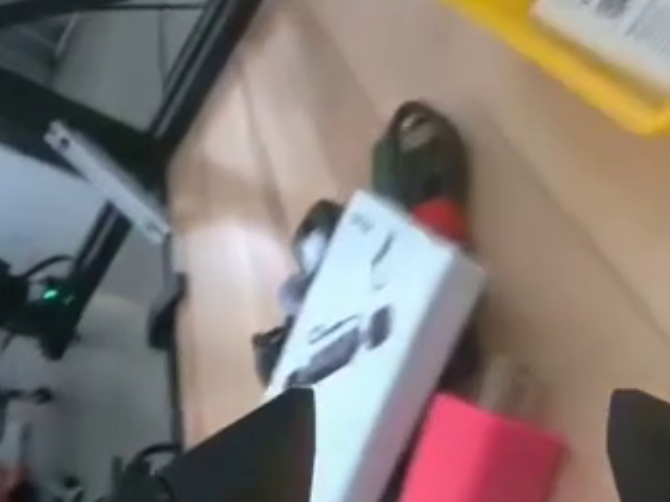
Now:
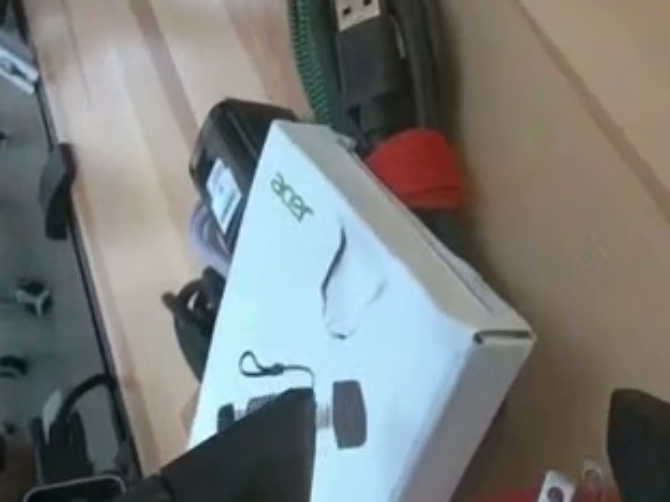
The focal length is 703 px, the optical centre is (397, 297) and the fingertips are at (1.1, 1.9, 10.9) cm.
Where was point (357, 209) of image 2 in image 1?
[401, 217]
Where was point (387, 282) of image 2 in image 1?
[413, 248]
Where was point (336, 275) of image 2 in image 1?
[382, 257]
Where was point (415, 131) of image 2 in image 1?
[440, 199]
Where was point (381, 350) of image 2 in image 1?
[404, 285]
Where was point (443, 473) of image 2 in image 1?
[431, 355]
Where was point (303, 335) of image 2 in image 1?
[356, 296]
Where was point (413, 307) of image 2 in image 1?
[425, 253]
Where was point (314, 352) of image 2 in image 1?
[361, 304]
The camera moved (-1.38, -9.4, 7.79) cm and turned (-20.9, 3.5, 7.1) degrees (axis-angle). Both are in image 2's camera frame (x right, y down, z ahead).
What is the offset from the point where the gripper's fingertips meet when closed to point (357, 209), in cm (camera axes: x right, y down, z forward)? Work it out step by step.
Same point in image 1: (401, 217)
Lens distortion: small
Corrected for the turn = (401, 217) rotated by (20.9, -3.5, -7.1) degrees = (327, -64)
Parallax in y = -64 − 209 = -273 px
Pixels from centre = -64 − 297 = -361 px
Depth = (focal length × move down − pixels from centre × move ahead) ÷ parallax = (703 × (-9.4) − (-361) × 7.79) ÷ (-273) = (-6608.2 − (-2812.19)) ÷ (-273) = -3796.01 ÷ (-273) = 13.9 cm
Right of the camera = (x − centre x) × depth ÷ focal length = (357 − 397) × 13.9 ÷ 703 = -0.8 cm
Down from the camera = (y − centre y) × depth ÷ focal length = (209 − 297) × 13.9 ÷ 703 = -1.7 cm
Offset = (right, down, depth) − fingertips = (-0.8, -1.7, 13.9) − (1.1, 1.9, 10.9) = (-1.9, -3.6, 3.0) cm
Would closing now pinch that exact spot? no
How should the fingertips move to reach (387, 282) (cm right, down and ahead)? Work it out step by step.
Same point in image 1: (413, 248)
Lens distortion: small
Corrected for the turn = (413, 248) rotated by (20.9, -3.5, -7.1) degrees = (345, -28)
Parallax in y = -28 − 282 = -310 px
Pixels from centre = -28 − 297 = -325 px
Depth = (focal length × move down − pixels from centre × move ahead) ÷ parallax = (703 × (-9.4) − (-325) × 7.79) ÷ (-310) = (-6608.2 − (-2531.75)) ÷ (-310) = -4076.45 ÷ (-310) = 13.1 cm
Right of the camera = (x − centre x) × depth ÷ focal length = (387 − 397) × 13.1 ÷ 703 = -0.2 cm
Down from the camera = (y − centre y) × depth ÷ focal length = (282 − 297) × 13.1 ÷ 703 = -0.3 cm
Offset = (right, down, depth) − fingertips = (-0.2, -0.3, 13.1) − (1.1, 1.9, 10.9) = (-1.3, -2.2, 2.2) cm
Would closing now pinch that exact spot? no
